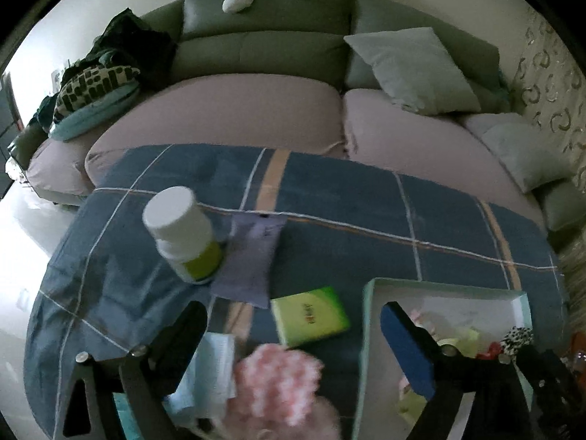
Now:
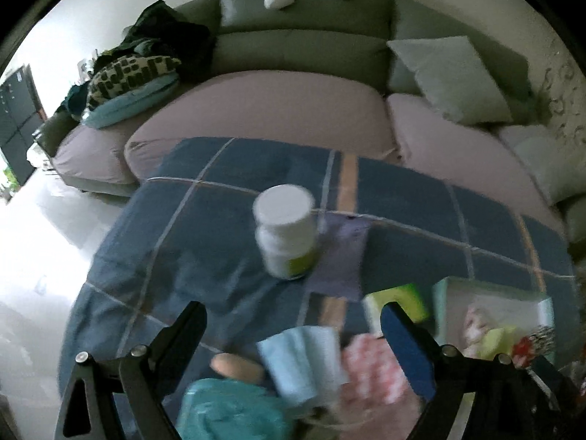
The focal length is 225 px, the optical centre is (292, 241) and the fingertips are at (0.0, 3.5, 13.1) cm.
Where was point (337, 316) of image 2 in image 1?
[242, 323]
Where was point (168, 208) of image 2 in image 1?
[103, 217]
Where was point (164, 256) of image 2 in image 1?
[95, 263]
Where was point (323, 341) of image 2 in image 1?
[219, 350]
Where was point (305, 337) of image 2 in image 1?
[202, 344]
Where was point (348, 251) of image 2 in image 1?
[256, 252]
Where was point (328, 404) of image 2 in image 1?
[212, 417]
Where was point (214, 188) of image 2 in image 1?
[143, 195]
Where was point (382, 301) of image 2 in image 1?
[289, 307]
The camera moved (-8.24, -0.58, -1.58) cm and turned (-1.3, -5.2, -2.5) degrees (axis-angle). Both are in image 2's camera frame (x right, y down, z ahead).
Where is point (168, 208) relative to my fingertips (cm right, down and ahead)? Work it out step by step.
Same point in image 1: (103, 217)
Lens distortion: too large to triangulate
Depth by eye ≈ 29.8 cm
Right of the camera ≈ -18.6 cm
Down from the camera ≈ -4.9 cm
From the fingertips = (right, down, depth) − fingertips = (-18.6, -4.9, 29.8) − (0.0, 3.5, 13.1) = (-18.6, -8.4, 16.7) cm
Between the fingers? no
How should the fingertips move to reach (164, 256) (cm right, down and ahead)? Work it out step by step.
Same point in image 1: (95, 263)
Lens distortion: too large to triangulate
Depth by eye ≈ 25.9 cm
Right of the camera ≈ -16.7 cm
Down from the camera ≈ 1.9 cm
From the fingertips = (right, down, depth) − fingertips = (-16.7, 1.9, 25.9) − (0.0, 3.5, 13.1) = (-16.7, -1.6, 12.8) cm
Between the fingers? no
